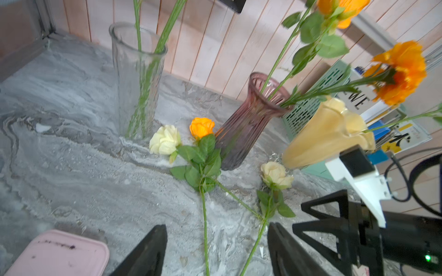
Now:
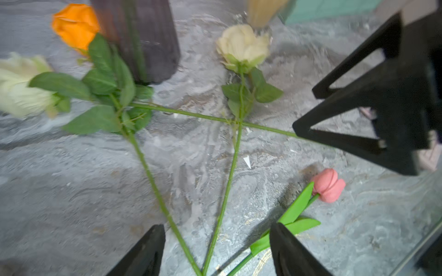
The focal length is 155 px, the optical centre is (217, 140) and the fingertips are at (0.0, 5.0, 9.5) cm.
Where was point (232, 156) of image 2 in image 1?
[253, 241]
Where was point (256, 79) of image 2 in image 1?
[279, 197]
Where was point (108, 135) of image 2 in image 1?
[188, 186]
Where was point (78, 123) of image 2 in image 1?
[176, 170]
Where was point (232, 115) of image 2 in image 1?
[260, 212]
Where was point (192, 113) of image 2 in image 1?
[236, 198]
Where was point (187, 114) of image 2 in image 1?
[234, 197]
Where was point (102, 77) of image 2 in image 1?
[199, 153]
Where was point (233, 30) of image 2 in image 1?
[275, 164]
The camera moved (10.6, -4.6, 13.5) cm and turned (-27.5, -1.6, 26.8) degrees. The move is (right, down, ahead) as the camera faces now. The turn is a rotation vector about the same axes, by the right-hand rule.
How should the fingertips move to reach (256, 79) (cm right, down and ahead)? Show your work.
In image 1: (279, 197)
Lens distortion: small
Corrected for the turn = (279, 197) rotated by (27.5, 1.6, -26.8) degrees = (285, 88)
Parallax in x = 285 - 256 = 29 px
Pixels from centre = 285 - 217 = 68 px
Depth = (focal length * move right - pixels from centre * move ahead) / parallax = (155 * 10.6 - 68 * 13.5) / 29 = (1643 - 918) / 29 = 725 / 29 = 25.0 cm
Right of the camera ~ 6.3 cm
Down from the camera ~ -9.2 cm
From the fingertips = (right, down, depth) - fingertips = (6.3, -9.2, 25.0) - (0.0, 5.0, 9.5) = (6.3, -14.2, 15.5) cm
Between the fingers? no
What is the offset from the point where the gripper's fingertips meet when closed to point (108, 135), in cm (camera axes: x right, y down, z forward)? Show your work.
In image 1: (188, 186)
Lens distortion: small
Corrected for the turn = (188, 186) rotated by (27.5, 1.6, -26.8) degrees = (199, 119)
Parallax in x = 199 - 108 = 91 px
Pixels from centre = 199 - 217 = -18 px
Depth = (focal length * move right - pixels from centre * move ahead) / parallax = (155 * 10.6 - (-18) * 13.5) / 91 = (1643 - (-243)) / 91 = 1886 / 91 = 20.7 cm
Right of the camera = (x - centre x) * depth / focal length = (108 - 217) * 20.7 / 155 = -14.6 cm
Down from the camera = (y - centre y) * depth / focal length = (135 - 140) * 20.7 / 155 = -0.7 cm
From the fingertips = (right, down, depth) - fingertips = (-14.6, -0.7, 20.7) - (0.0, 5.0, 9.5) = (-14.6, -5.7, 11.2) cm
Between the fingers? no
